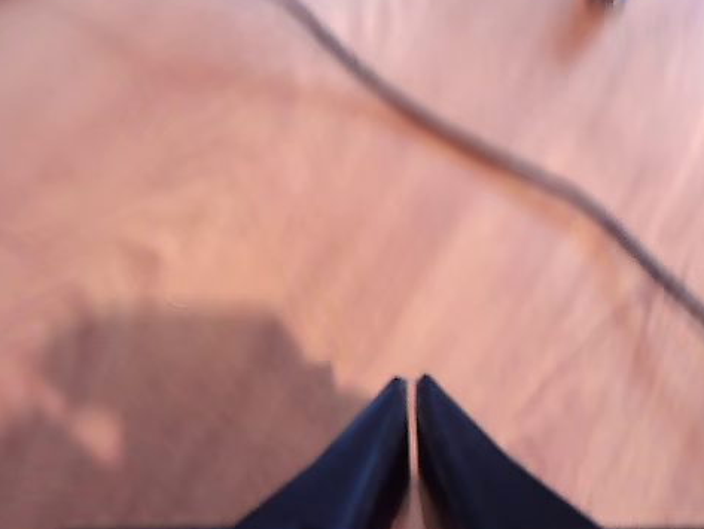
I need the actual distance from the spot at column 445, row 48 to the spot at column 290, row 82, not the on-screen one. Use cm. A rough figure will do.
~8 cm
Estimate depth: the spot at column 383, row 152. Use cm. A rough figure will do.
~31 cm
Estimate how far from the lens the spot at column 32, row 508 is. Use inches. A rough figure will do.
~10 in
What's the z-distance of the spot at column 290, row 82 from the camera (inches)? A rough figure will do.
~13 in
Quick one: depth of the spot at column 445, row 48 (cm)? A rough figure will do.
~33 cm
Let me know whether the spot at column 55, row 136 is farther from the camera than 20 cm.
Yes
